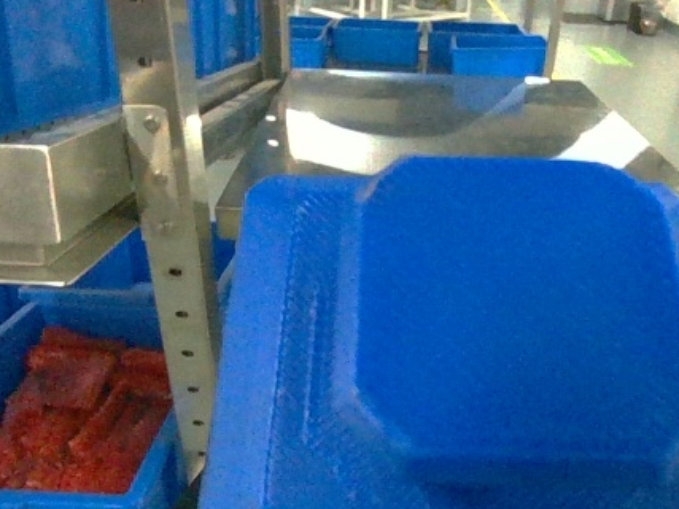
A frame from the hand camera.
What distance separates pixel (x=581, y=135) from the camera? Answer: 91.8cm
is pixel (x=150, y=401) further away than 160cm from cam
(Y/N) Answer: N
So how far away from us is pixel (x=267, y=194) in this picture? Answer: 7.8cm
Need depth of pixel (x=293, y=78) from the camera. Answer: 117.3cm
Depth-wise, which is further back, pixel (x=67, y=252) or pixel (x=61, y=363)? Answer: pixel (x=61, y=363)
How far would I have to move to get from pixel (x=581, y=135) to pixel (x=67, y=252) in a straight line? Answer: 71.0cm
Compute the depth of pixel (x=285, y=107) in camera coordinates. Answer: 101.6cm
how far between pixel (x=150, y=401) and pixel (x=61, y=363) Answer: 17.3cm
